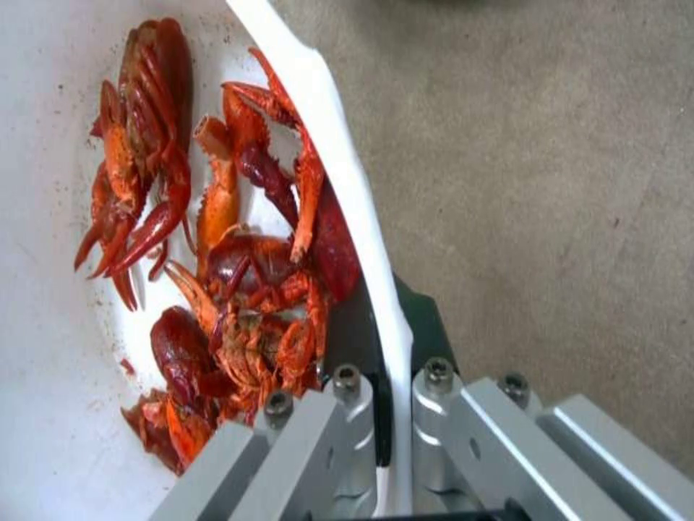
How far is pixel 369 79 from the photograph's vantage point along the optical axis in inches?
29.17

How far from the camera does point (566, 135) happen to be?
1.926ft

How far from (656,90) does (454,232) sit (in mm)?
341

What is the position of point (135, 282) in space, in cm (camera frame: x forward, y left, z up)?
(19.5, 11.8, -0.9)

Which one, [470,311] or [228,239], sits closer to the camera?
[228,239]

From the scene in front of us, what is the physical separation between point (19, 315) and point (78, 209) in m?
0.050

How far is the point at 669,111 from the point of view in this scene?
20.69 inches

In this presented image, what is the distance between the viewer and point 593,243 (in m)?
0.581

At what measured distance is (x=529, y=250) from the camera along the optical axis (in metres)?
0.627

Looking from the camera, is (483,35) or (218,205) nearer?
(218,205)

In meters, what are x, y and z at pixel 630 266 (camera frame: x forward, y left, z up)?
(0.565, -0.459, -0.007)

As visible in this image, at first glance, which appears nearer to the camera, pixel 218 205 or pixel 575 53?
pixel 218 205

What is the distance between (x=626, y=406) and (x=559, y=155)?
34.2 cm

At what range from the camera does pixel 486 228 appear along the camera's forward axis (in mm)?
659

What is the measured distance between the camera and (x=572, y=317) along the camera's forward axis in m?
0.606

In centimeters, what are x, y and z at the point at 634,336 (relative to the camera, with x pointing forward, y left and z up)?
(57.8, -47.6, -9.4)

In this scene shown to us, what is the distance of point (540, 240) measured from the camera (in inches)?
24.29

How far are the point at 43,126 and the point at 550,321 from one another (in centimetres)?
69.6

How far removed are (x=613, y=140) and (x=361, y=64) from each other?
46.9 cm

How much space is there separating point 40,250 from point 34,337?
0.119ft

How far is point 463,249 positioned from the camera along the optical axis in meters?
0.684
